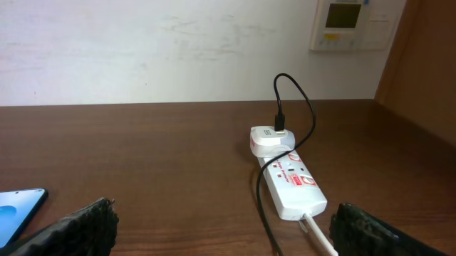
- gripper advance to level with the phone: 6.1 in.
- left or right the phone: Left.
